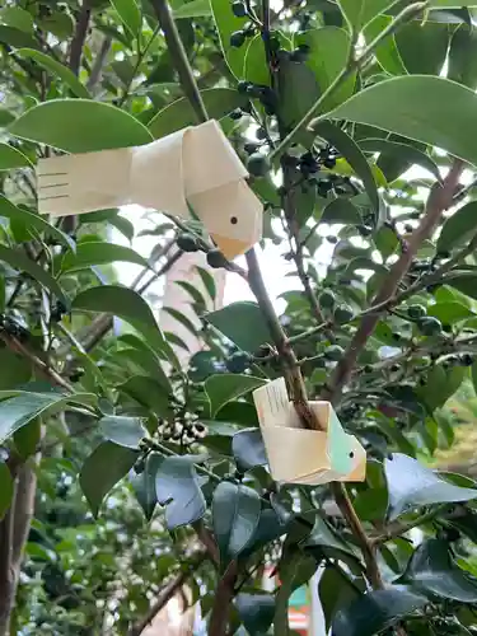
Of the surface at (x=410, y=65) and the paper fortune slip near (x=162, y=183), the one sitting further away is the surface at (x=410, y=65).
Measured from the camera, the surface at (x=85, y=163) is 57.6 centimeters away.
Of the green leaf near (x=80, y=126) and the surface at (x=253, y=350), the more distant from the viewpoint is the surface at (x=253, y=350).
The range from the camera to the surface at (x=169, y=164) is 55.6 centimeters.
